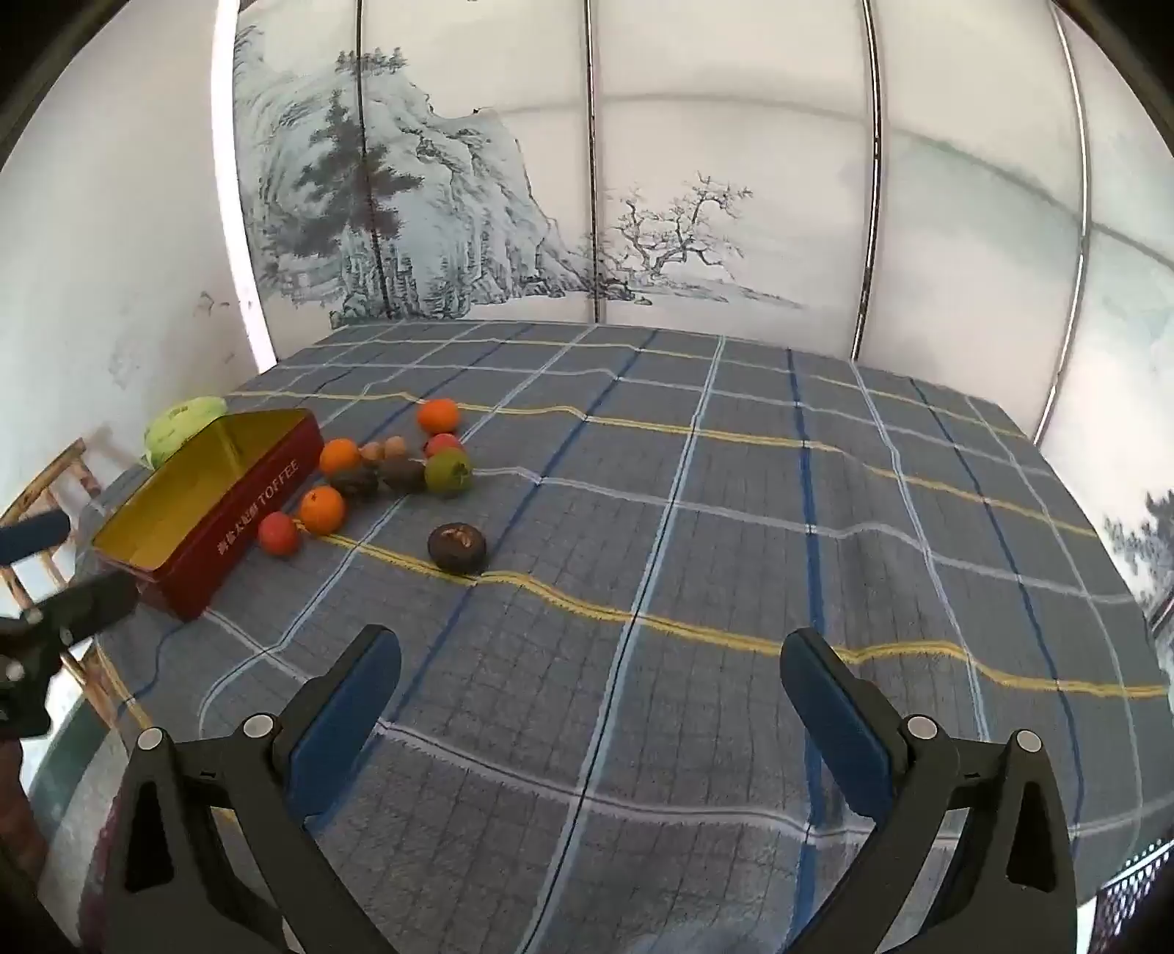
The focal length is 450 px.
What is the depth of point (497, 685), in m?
0.223
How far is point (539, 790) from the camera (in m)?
0.173
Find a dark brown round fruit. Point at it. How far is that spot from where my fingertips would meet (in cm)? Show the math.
Where the fingertips would meet: pixel (590, 620), depth: about 12.9 cm
Dark brown round fruit: pixel (458, 548), depth: about 28.4 cm
Ahead = object depth - fingertip depth = 28.4 - 12.9 = 15.5 cm
Right of the fingertips: about -8.4 cm
Down from the fingertips: about -0.2 cm
Straight-line distance = sqrt(ahead^2 + right^2 + down^2) = sqrt(15.5^2 + (-8.4)^2 + (-0.2)^2) = 17.6 cm
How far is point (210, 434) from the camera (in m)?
0.389
